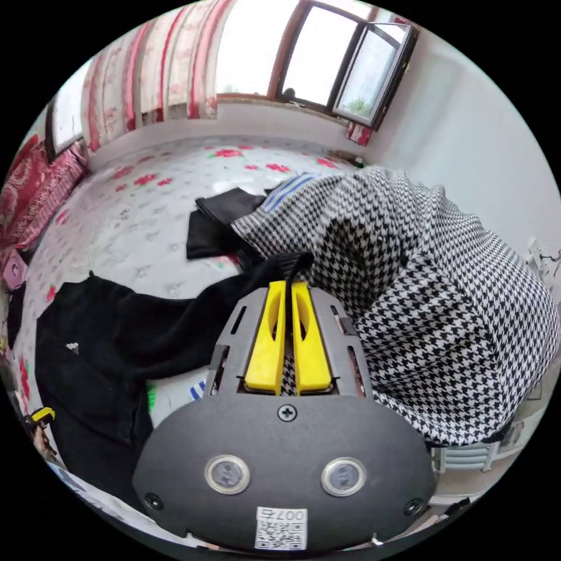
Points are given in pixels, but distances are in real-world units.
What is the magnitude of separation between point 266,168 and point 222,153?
1.426ft

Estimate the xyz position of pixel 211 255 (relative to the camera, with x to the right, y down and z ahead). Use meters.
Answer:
(-0.211, -0.094, 0.458)

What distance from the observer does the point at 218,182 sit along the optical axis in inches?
27.75

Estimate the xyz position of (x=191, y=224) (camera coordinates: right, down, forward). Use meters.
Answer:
(-0.313, -0.215, 0.497)

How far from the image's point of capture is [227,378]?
60 mm

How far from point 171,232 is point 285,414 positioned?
633 millimetres

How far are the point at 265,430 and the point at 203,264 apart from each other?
1.543 feet

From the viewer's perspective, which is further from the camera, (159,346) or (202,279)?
(202,279)

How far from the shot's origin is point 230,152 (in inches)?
39.01

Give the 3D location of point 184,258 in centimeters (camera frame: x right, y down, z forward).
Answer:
(-29.2, -8.6, 43.9)

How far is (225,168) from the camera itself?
0.812 metres

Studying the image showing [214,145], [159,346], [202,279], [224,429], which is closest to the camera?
[224,429]

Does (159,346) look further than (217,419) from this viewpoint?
Yes

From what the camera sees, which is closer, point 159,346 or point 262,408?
point 262,408

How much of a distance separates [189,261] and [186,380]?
1.059 ft

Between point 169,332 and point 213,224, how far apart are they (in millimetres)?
353

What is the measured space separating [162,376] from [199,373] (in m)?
0.093

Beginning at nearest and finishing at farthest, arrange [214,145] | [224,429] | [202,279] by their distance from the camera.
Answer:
[224,429] → [202,279] → [214,145]

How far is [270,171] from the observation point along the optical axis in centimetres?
87.1

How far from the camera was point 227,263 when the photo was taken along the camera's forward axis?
454 mm

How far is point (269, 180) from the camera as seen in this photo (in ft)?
2.597

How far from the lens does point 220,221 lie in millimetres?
461

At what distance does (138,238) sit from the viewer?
1.477 feet
